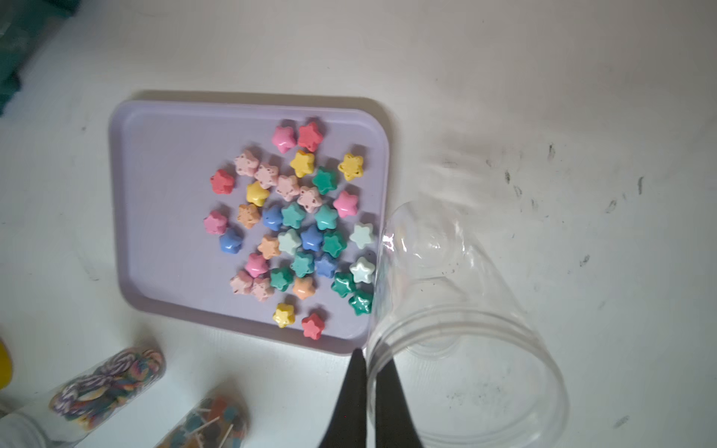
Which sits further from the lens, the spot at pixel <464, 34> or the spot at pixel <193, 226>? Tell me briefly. That would be the spot at pixel <193, 226>.
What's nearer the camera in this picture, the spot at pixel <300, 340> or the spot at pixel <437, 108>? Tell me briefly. Going with the spot at pixel <437, 108>.
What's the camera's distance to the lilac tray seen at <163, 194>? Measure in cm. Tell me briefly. 29 centimeters from the camera.
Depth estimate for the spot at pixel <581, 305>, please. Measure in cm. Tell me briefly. The depth is 22 centimeters.
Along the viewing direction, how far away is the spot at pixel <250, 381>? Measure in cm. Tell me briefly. About 30 centimeters from the camera.
